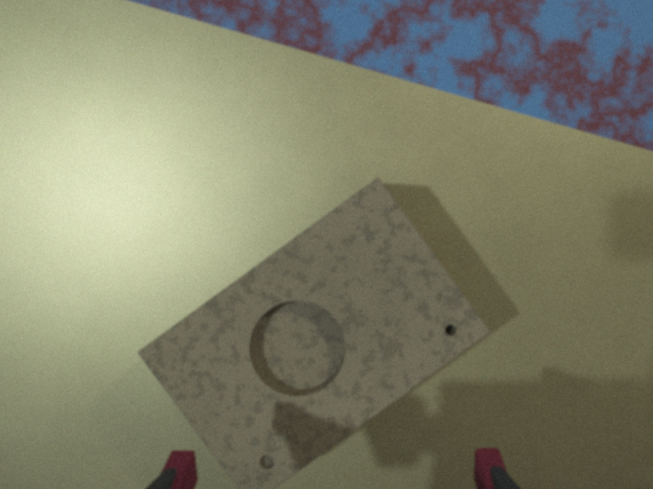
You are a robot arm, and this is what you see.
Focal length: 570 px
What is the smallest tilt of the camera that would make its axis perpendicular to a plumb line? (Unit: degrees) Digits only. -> 85
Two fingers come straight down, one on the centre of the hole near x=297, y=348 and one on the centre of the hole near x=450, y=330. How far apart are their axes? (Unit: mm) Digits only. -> 58
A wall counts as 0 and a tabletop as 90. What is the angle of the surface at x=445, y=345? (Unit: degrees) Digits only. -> 90
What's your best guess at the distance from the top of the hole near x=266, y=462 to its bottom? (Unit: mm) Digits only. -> 3
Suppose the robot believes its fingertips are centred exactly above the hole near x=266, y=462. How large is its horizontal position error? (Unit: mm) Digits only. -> 34
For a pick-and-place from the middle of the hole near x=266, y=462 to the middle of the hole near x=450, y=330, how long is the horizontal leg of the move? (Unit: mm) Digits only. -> 85
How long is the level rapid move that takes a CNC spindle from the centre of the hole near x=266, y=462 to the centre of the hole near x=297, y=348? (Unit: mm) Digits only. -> 44
